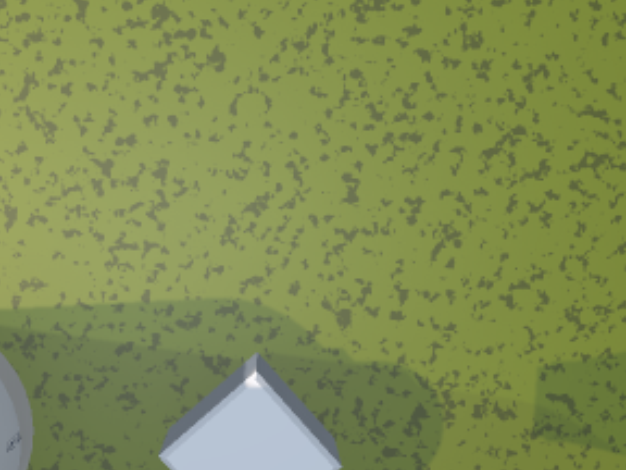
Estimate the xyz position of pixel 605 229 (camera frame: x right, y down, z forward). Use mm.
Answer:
(79, -1, 281)

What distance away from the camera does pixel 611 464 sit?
284 millimetres

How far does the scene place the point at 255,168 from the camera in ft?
0.905

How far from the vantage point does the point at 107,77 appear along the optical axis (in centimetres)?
27.3

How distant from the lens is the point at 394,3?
0.904ft

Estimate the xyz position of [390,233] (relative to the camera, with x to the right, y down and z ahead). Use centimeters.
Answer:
(2.1, 0.0, 27.8)

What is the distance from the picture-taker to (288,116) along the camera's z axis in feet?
0.905

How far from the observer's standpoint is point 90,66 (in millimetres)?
273

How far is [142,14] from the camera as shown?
0.895 feet

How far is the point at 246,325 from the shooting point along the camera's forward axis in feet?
0.912

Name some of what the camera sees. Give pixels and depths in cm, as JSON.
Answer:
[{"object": "block", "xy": [251, 451], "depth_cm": 24.7}]
